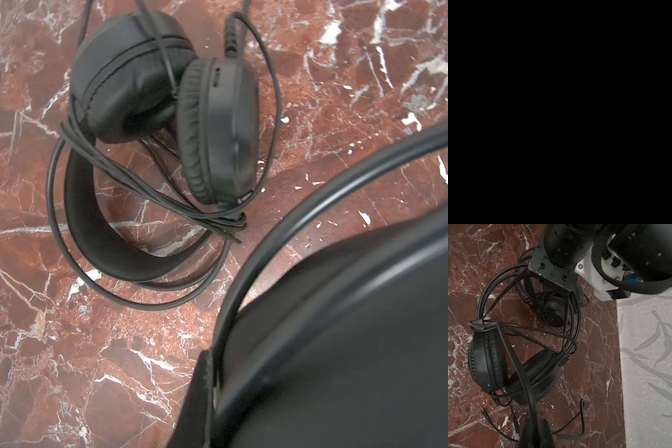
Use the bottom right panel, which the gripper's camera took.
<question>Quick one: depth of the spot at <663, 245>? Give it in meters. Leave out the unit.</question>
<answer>0.123</answer>
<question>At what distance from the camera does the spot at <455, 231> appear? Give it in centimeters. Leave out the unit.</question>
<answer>33.7</answer>
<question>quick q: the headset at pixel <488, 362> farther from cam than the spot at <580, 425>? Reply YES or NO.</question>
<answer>NO</answer>
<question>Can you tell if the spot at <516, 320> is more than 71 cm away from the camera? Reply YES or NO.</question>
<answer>NO</answer>
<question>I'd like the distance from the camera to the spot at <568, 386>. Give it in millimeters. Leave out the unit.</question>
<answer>532</answer>
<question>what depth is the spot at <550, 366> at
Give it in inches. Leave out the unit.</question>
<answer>9.6</answer>
